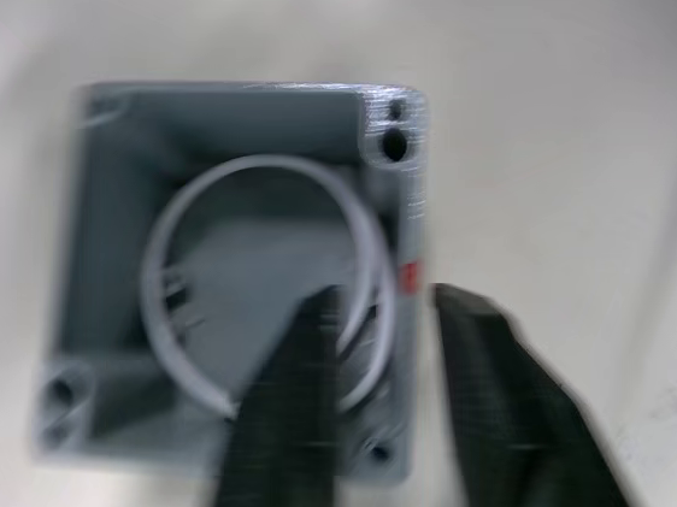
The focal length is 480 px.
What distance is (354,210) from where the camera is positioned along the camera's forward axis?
102mm

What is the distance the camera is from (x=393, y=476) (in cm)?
8.6

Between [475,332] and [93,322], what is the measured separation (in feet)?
0.248

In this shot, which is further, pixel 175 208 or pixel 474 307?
pixel 175 208

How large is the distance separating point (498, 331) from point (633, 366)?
0.066 metres

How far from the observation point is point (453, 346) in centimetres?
8.2

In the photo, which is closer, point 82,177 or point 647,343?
point 82,177

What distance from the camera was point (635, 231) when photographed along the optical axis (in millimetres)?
125

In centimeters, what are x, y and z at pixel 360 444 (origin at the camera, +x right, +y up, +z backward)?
(0.4, -3.7, -9.0)

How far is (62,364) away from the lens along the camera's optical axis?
0.289ft

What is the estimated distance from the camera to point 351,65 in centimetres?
13.7

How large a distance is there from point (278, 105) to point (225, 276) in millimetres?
43

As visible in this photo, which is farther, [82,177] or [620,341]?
[620,341]

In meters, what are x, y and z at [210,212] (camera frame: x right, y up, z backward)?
(-0.031, 0.010, -0.115)

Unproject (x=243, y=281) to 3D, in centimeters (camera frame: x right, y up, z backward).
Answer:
(-2.3, -0.7, -11.2)

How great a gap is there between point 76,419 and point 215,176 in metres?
0.058

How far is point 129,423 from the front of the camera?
0.314 feet

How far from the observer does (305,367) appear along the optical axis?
7.0cm

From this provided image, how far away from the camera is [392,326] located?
0.317 feet

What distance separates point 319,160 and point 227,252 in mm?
31

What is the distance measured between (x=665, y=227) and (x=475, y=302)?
0.074m
